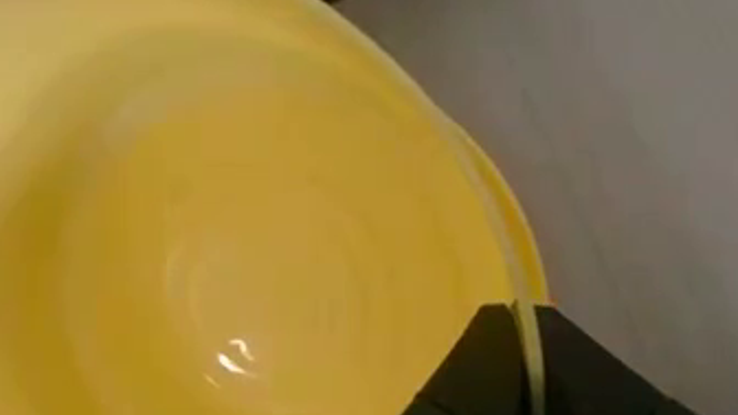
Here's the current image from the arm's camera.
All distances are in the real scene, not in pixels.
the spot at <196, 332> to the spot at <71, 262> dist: 2.9cm
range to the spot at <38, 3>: 12.0cm
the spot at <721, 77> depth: 19.9cm
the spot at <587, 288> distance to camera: 20.7cm
